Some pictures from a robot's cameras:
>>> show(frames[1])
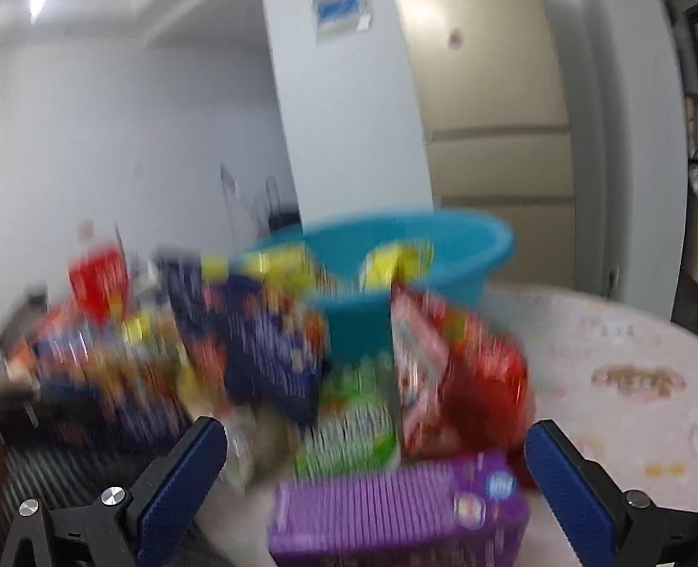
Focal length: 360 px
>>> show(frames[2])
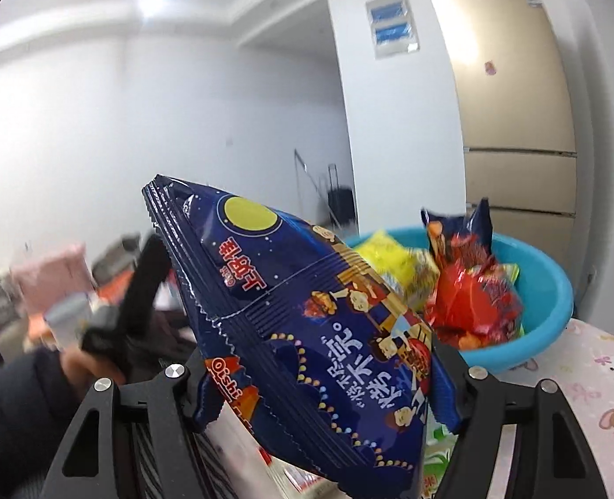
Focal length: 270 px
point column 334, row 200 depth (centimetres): 339.8
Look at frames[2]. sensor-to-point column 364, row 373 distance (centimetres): 7.7
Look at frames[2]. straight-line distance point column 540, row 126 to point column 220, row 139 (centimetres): 255.6
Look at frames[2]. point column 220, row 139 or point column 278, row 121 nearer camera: point column 220, row 139
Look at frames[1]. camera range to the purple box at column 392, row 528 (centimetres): 11.5
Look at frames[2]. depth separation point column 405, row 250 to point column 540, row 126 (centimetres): 39.5
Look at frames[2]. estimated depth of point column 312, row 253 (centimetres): 9.6
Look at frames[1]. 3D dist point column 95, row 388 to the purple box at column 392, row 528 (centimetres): 18.4
